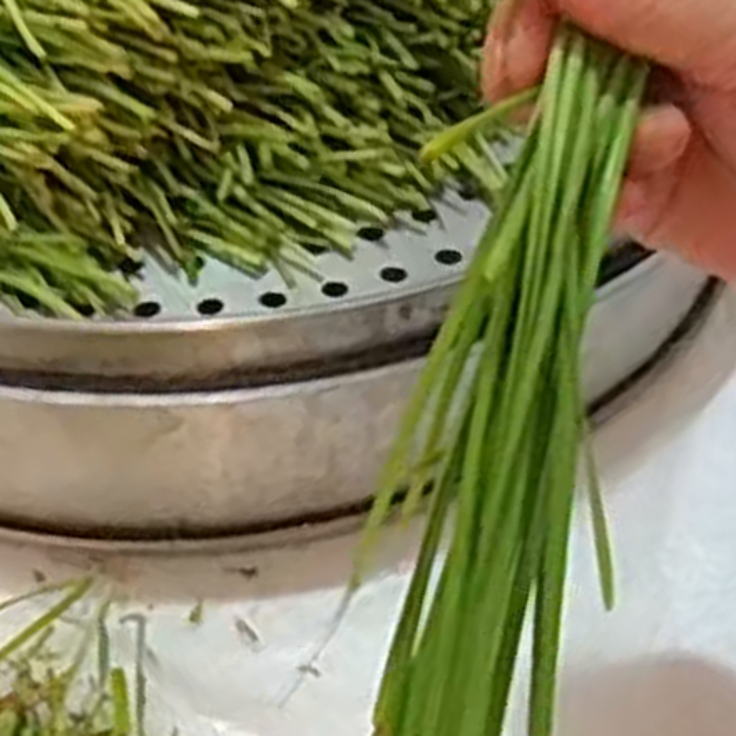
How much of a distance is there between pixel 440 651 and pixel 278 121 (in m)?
0.29

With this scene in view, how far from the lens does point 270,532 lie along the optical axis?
1.636 feet

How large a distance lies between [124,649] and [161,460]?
0.07 meters

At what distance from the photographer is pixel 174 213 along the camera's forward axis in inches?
19.77

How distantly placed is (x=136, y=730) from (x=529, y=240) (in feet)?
0.79

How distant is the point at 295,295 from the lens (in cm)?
48.7

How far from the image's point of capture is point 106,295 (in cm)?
48.1

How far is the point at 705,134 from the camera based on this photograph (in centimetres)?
31.9

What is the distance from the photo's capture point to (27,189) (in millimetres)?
501

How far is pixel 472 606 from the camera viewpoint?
27.5 centimetres

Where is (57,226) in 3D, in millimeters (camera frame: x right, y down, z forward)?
(-118, -54, 497)

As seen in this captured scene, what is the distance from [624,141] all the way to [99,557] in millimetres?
280

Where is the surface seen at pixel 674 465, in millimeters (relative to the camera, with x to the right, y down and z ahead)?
(120, 39, 535)

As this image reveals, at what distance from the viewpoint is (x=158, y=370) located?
1.465ft

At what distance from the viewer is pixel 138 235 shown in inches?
19.75

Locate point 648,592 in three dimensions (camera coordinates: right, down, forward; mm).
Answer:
(101, 82, 490)
